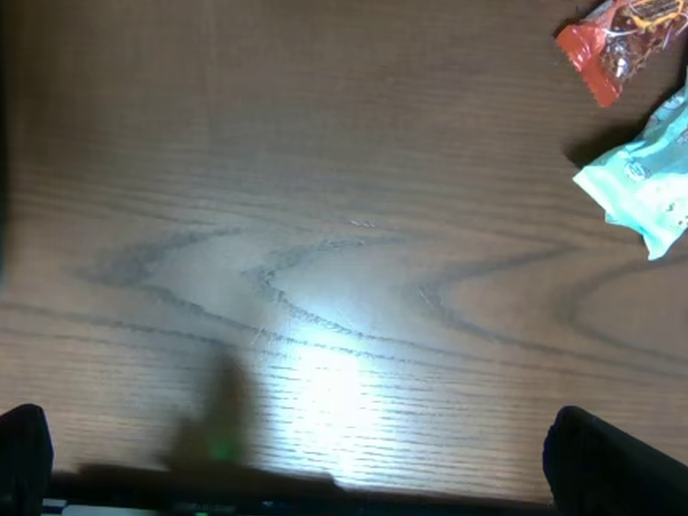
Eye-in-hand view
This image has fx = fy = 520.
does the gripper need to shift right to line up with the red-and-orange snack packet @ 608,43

yes

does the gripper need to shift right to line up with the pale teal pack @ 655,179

yes

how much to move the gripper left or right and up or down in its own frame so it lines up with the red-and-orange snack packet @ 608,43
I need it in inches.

7.1 right, 2.0 up

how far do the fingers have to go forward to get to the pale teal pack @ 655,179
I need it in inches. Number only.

8.3

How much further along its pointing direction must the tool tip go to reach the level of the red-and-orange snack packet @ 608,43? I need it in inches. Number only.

9.7

